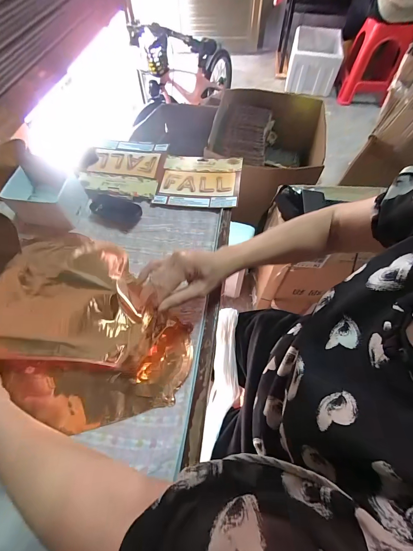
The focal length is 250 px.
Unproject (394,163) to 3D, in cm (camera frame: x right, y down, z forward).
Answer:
(86.9, -51.8, 116.4)

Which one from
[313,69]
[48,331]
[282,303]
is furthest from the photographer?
[313,69]

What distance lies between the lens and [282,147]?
131.2 centimetres

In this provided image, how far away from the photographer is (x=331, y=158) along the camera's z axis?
1.859m

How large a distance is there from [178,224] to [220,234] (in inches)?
3.65

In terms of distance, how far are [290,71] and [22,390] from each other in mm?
2823

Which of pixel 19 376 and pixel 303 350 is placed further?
pixel 19 376

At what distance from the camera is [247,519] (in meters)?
0.157

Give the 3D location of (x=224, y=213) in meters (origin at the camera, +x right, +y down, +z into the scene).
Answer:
(0.039, -0.135, 0.545)

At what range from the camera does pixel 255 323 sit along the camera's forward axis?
1.937 ft

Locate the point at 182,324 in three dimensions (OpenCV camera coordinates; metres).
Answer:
(-0.042, 0.084, 0.436)

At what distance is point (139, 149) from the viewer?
614 millimetres

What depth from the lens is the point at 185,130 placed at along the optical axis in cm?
139.3

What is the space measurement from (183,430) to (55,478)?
0.585 feet

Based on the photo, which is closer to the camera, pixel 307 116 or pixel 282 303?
pixel 282 303

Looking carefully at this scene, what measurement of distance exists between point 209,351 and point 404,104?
1.438 metres

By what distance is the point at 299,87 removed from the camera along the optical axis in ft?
7.542

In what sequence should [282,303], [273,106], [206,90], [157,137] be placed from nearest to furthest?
[282,303] < [273,106] < [157,137] < [206,90]

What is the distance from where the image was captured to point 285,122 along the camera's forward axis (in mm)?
1234

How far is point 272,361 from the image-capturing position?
474 millimetres

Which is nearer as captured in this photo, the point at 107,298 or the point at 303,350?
the point at 303,350

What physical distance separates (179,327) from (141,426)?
0.507ft

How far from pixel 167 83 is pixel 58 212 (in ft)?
3.948
